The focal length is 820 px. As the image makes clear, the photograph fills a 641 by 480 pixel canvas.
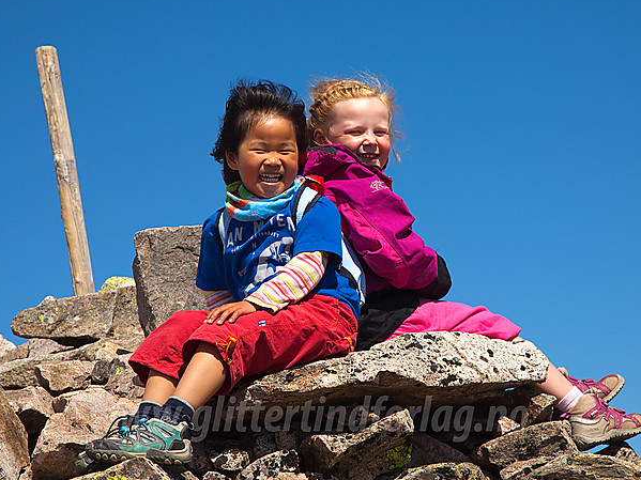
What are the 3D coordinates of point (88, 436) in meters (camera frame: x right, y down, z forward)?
(-1.37, 1.16, 4.91)

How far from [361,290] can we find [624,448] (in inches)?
82.1

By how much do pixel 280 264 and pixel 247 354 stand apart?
0.60 metres

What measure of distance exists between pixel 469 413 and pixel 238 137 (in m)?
2.25

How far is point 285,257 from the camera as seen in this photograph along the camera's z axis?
4.76 meters

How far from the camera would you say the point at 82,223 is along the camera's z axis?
1225 cm

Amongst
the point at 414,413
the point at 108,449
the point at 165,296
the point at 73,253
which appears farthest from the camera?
the point at 73,253

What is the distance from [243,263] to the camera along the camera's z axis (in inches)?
191

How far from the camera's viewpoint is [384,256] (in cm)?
494

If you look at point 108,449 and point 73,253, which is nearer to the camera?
point 108,449

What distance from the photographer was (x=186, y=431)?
14.2 ft

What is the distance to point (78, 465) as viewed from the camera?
14.1 feet

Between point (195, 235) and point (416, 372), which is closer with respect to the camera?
point (416, 372)

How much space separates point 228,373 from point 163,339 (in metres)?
0.46

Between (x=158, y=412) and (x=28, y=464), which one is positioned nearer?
(x=158, y=412)

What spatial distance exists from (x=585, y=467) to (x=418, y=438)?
1.00 metres

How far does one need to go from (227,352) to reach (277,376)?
44 centimetres

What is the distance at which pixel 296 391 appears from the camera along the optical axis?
455cm

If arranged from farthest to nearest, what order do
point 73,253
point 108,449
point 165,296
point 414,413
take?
point 73,253
point 165,296
point 414,413
point 108,449

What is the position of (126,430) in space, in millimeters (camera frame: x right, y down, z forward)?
(-992, 976, 4271)

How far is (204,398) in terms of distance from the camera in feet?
14.0

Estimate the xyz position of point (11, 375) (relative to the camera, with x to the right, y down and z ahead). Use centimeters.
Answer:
(-281, 123, 759)

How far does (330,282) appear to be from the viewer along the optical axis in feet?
15.7
